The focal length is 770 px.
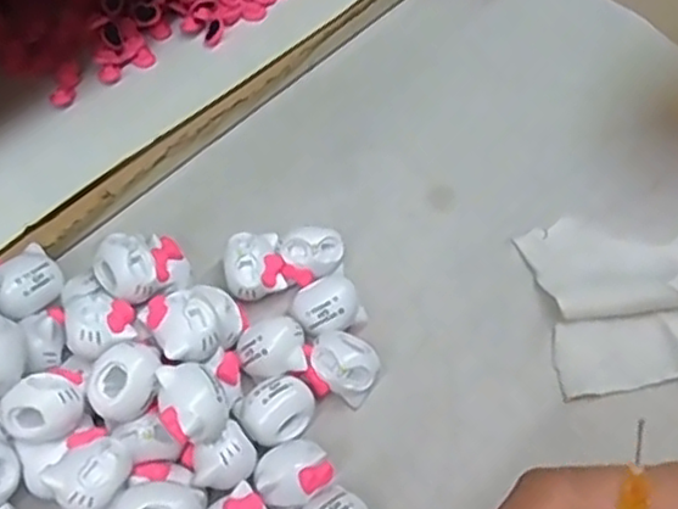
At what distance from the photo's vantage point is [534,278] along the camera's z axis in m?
0.300

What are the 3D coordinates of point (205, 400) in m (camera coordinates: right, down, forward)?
(-0.042, 0.045, 0.238)

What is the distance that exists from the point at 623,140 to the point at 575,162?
0.026 m

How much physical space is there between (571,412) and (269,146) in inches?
6.43

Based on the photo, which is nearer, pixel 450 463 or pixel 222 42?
pixel 450 463

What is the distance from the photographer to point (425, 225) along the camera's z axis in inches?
12.37

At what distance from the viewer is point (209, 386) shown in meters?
0.241

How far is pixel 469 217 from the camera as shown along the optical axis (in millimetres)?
314

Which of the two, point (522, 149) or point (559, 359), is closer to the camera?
point (559, 359)

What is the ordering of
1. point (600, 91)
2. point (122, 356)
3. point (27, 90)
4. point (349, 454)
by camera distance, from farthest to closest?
point (600, 91) → point (27, 90) → point (349, 454) → point (122, 356)

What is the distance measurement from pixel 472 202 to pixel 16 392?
187mm

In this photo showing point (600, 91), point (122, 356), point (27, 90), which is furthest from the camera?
point (600, 91)

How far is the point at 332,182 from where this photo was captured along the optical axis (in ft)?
1.055

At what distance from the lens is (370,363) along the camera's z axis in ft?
0.879

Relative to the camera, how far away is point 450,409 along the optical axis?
10.90 inches

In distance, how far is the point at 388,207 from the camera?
31.7cm

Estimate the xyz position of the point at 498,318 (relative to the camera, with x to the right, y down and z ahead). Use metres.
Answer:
(0.061, 0.025, 0.295)

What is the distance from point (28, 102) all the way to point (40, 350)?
11.3cm

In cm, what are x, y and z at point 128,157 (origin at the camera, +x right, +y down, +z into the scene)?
(-8.1, -3.7, 29.6)

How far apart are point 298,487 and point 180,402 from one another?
0.158ft

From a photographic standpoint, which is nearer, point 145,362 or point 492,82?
point 145,362

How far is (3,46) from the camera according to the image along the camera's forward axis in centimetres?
31.6

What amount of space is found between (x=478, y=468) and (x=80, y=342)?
0.142m
